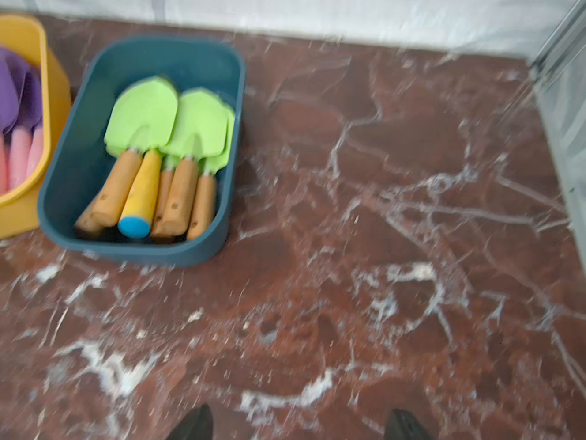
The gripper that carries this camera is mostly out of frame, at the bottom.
Question: L/R offset to the yellow handle at pixel 141,191 from the tips? Tell me briefly.
Answer: Probably 0.151 m left.

Question: What distance is the yellow handle at pixel 141,191 from the camera at? Answer in a sentence.
Answer: I'd say 0.285 m.

Question: Up or down, and how much, to bring the fingers in line with the yellow handle at pixel 141,191 in the wrist camera picture? Tell me briefly.
Answer: Target offset 0.008 m up.

